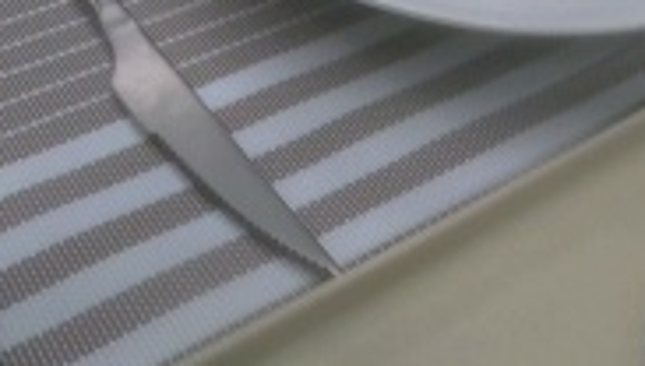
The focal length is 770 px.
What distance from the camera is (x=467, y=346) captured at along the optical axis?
18.2 centimetres

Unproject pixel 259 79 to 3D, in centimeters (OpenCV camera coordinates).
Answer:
(-2.1, -3.2, 24.3)

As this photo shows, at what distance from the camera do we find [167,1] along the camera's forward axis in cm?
26.6

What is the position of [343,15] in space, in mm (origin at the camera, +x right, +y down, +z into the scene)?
(6, -56, 268)

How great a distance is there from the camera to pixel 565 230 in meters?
0.208

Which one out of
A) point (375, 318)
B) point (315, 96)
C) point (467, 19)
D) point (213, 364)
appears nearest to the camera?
point (213, 364)

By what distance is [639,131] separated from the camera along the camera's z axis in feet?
0.737

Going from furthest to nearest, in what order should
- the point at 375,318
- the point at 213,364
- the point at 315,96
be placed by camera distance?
the point at 315,96
the point at 375,318
the point at 213,364

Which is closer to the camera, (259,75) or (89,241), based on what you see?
(89,241)

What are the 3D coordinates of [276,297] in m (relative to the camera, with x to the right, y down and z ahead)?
(-0.012, 0.029, 0.190)

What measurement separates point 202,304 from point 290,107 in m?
0.075

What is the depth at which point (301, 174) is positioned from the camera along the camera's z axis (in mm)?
218

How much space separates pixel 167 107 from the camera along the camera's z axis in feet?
0.746

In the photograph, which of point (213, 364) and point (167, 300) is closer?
point (213, 364)

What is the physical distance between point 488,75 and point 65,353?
15.7 centimetres

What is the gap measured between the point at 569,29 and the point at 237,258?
0.107m

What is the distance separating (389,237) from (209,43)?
0.093 meters

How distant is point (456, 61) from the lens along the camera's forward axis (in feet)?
0.843

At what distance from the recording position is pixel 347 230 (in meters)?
0.206

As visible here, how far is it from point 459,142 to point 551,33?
0.039 metres

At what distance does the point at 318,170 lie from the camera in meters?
0.220

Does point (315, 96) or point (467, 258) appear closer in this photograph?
point (467, 258)

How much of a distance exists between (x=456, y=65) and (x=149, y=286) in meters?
0.127
